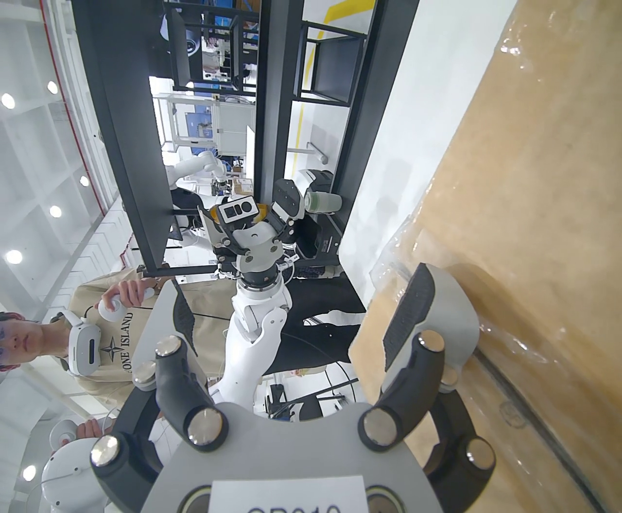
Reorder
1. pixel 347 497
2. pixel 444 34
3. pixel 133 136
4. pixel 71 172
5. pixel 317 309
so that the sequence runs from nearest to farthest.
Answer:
pixel 347 497 < pixel 444 34 < pixel 133 136 < pixel 317 309 < pixel 71 172

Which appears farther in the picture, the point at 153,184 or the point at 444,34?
the point at 153,184

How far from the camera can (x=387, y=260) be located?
14.7 centimetres

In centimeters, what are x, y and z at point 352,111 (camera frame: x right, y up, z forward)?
(15.7, 52.1, 84.5)

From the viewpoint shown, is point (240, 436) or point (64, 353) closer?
point (240, 436)

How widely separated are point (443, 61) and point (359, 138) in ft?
1.947

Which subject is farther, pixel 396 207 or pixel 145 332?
pixel 396 207

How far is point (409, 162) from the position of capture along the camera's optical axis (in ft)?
1.150

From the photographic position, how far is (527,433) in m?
0.077

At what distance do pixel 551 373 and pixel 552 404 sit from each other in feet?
0.034

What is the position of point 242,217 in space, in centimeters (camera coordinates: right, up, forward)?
(-11.0, 5.7, 38.5)

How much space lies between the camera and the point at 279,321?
43.6 centimetres

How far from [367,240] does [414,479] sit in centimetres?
44.0

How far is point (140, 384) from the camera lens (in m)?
0.070

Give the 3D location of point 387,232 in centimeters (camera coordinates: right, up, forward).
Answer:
(13.6, 3.6, 41.2)

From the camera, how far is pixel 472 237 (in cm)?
9.9

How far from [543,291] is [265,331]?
0.411 m

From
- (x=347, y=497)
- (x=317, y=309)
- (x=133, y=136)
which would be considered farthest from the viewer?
(x=317, y=309)

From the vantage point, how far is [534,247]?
0.076 m

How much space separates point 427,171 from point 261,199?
662mm

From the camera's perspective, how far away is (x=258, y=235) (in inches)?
12.87

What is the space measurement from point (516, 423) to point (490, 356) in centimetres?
2.4

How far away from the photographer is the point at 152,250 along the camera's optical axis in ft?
1.953
